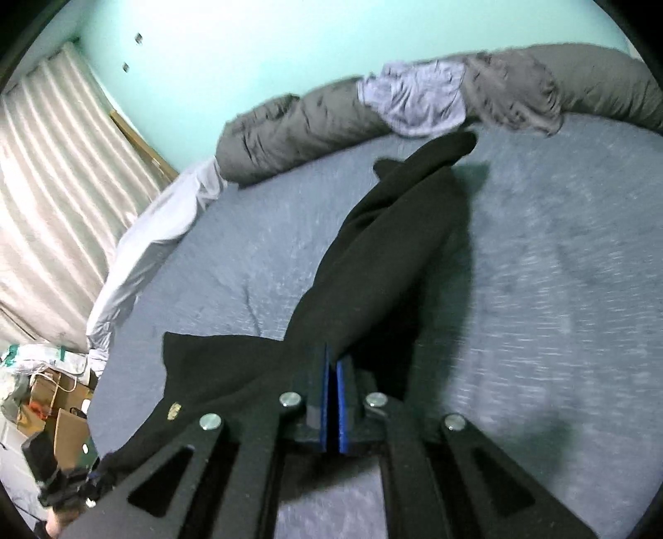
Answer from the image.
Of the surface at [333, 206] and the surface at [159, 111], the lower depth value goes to the surface at [333, 206].
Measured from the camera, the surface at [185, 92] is 92.6 cm away.
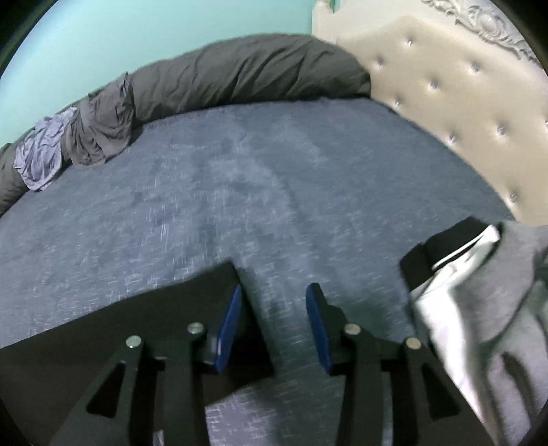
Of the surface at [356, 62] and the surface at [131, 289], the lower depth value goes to the surface at [131, 289].
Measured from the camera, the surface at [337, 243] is 22.7 cm away.
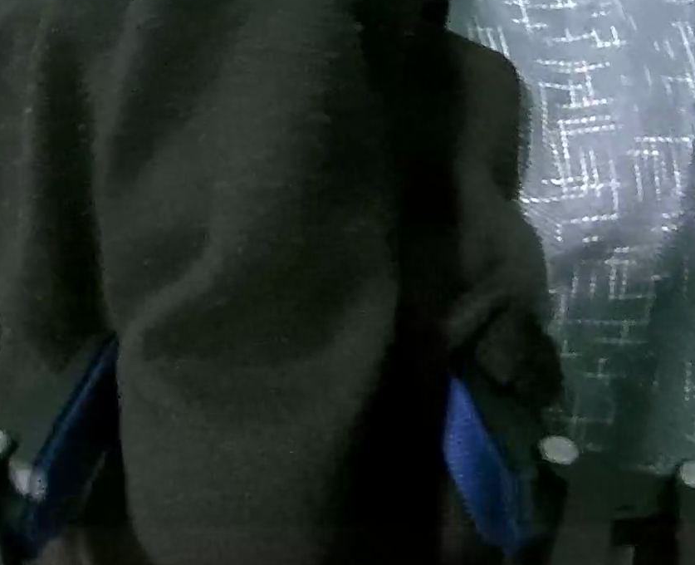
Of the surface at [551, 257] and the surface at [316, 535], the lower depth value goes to the surface at [316, 535].
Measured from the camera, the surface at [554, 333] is 10.9 cm away.
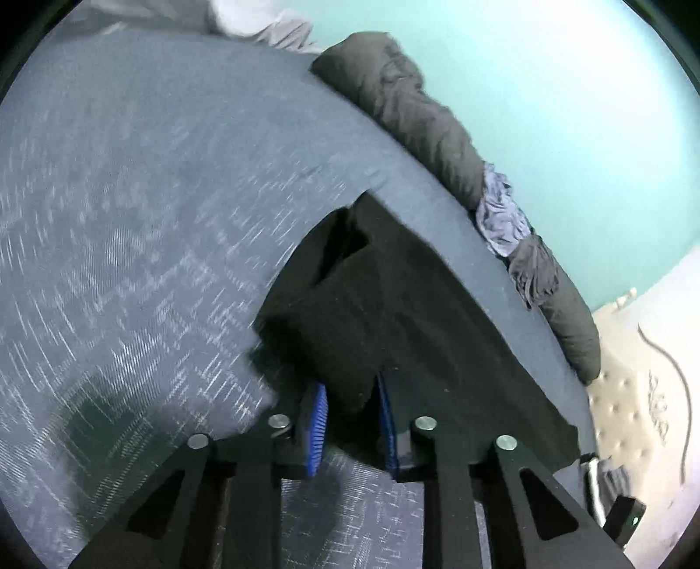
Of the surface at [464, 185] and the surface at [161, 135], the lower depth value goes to the surface at [161, 135].
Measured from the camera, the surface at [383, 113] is 59.5 cm away.
